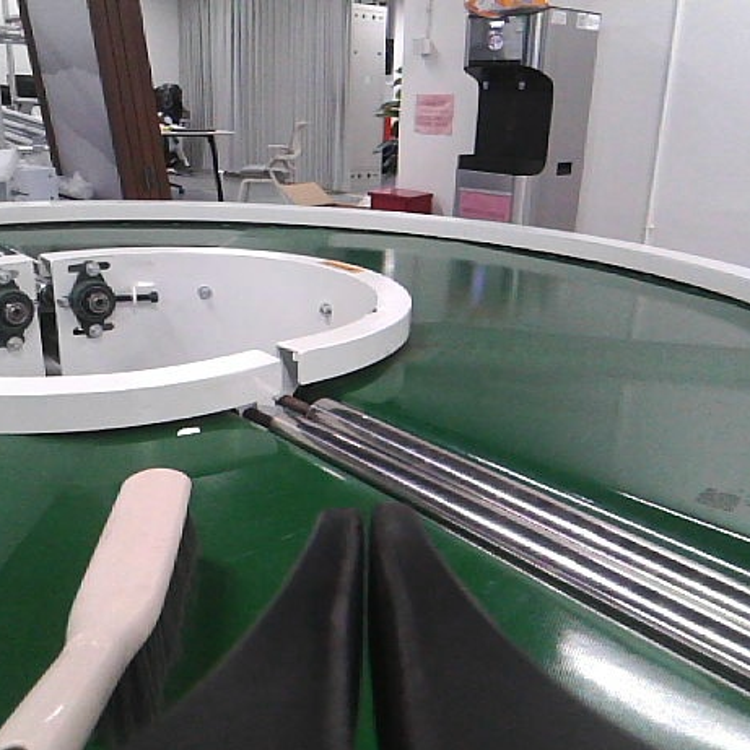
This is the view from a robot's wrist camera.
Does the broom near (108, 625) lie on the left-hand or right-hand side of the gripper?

Left, that's it.

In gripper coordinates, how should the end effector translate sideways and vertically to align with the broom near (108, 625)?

It's 9.4 centimeters to the left and 13.3 centimeters down in the gripper's frame.

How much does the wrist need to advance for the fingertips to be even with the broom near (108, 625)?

15.2 centimeters or so.

